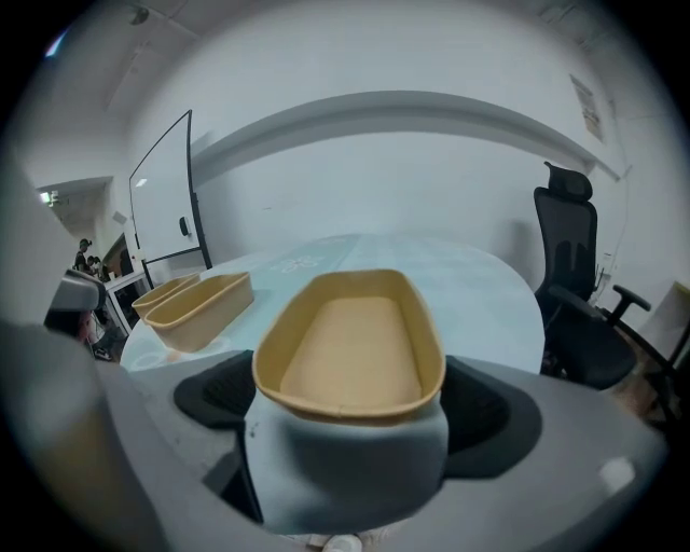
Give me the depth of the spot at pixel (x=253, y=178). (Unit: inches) around 35.8 in
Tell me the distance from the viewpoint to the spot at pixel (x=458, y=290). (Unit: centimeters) around 22.5 cm
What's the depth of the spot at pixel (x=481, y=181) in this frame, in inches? around 28.1 in
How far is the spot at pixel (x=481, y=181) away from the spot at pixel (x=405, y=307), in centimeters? around 111.3 cm
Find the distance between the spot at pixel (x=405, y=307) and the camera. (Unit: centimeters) around 13.3 cm
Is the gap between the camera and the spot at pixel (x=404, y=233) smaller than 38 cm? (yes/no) no
